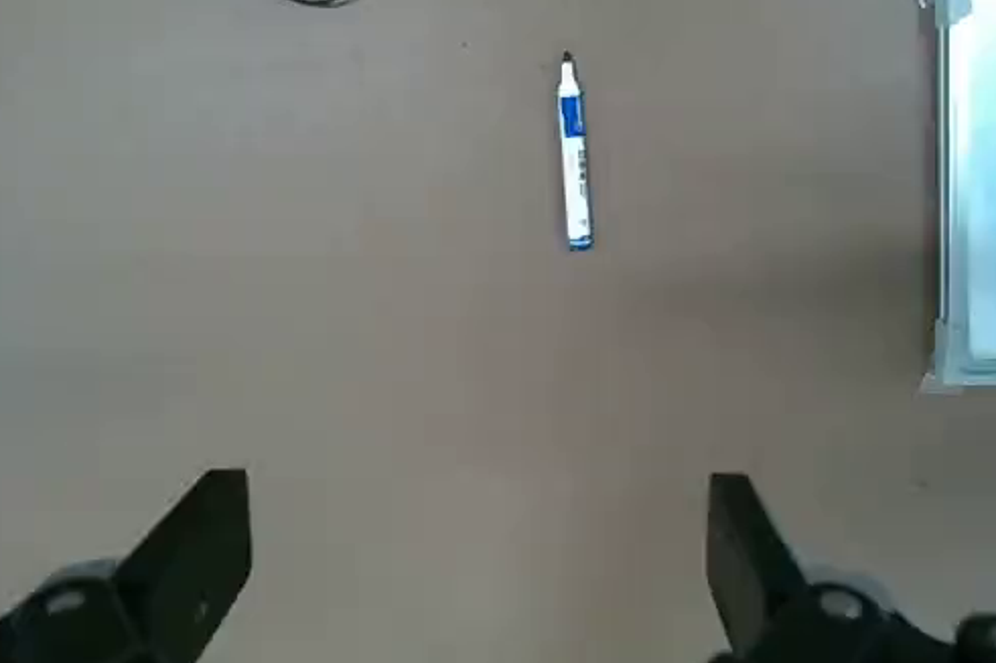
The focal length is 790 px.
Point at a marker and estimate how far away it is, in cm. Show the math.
Location: (577, 159)
Endpoints: (567, 53), (580, 249)
Apparent span = sqrt((580 - 567)**2 + (249 - 53)**2) = 196 px
Real span ~ 13.6 cm
Distance from the camera = focal length * real span / apparent span = 790 * 13.6 / 196 = 54.8 cm
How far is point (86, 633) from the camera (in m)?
0.090
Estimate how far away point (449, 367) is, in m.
0.582
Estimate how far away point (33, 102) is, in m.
0.568
